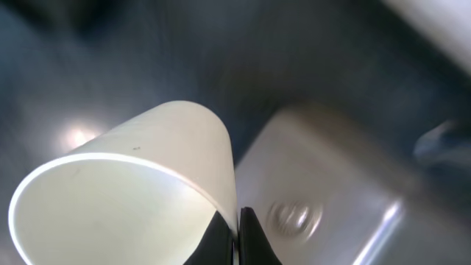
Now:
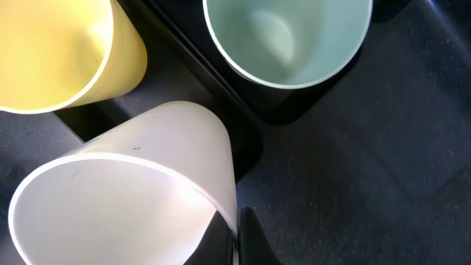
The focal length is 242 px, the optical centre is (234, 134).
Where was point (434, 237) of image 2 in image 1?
[261, 59]
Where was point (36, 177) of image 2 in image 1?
on the gripper
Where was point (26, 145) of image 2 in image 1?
out of view
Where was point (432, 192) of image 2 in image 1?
[250, 27]
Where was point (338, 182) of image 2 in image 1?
[180, 28]
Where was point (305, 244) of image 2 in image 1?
[168, 76]
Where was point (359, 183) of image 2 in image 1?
[196, 27]
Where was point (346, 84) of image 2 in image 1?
out of view
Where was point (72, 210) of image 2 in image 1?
moved
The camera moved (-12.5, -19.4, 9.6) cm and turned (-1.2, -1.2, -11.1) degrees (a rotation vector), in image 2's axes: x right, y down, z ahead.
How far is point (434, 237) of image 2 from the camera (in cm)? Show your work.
Same point in image 1: (261, 59)
Lens distortion: small
Without the rotation = (261, 59) rotated by (1.2, 1.2, 11.1) degrees = (281, 60)
Shift in y = 60 − 237 = -177 px
Pixels from centre = 60 − 134 = -74 px
Depth = (focal length × move down − pixels from centre × move ahead) / shift = (242 × (-19.4) − (-74) × 9.6) / (-177) = (-4694.8 − (-710.4)) / (-177) = -3984.4 / (-177) = 22.5 cm
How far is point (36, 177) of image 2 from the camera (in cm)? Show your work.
Same point in image 1: it moves with the camera, so can't triangulate
Depth by eye ≈ 7.1 cm
